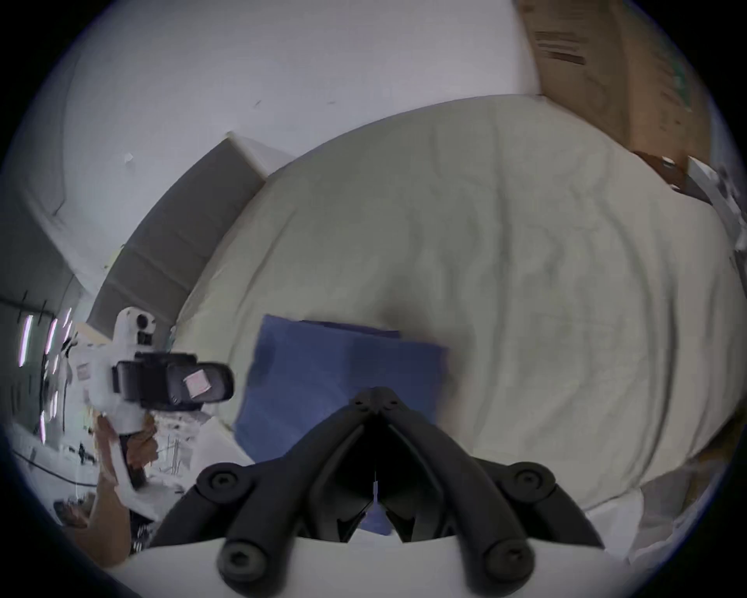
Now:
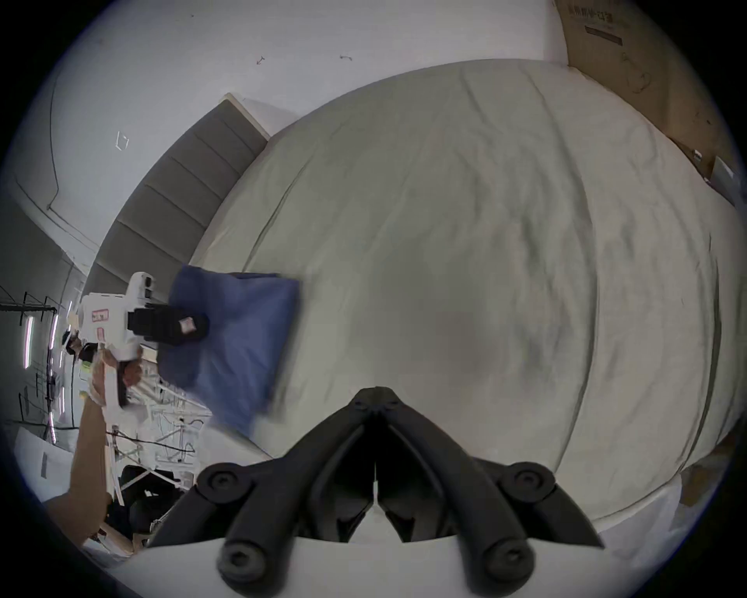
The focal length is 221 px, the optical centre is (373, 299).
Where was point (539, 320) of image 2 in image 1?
[450, 340]
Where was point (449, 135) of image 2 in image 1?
[407, 186]
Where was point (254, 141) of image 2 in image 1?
[252, 181]
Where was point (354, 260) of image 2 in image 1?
[322, 297]
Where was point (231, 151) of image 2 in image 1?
[232, 188]
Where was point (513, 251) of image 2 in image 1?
[435, 287]
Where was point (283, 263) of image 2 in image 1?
[272, 297]
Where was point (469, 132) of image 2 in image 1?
[424, 181]
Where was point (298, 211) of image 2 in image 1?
[285, 254]
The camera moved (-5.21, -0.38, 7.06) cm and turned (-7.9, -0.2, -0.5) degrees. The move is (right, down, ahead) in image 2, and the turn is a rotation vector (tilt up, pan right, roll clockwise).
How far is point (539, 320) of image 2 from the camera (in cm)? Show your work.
Same point in image 1: (450, 340)
Lens distortion: too large to triangulate
Depth ≈ 13.9 cm
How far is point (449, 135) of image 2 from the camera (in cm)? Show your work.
Same point in image 1: (407, 186)
Lens distortion: too large to triangulate
Depth ≈ 26.8 cm
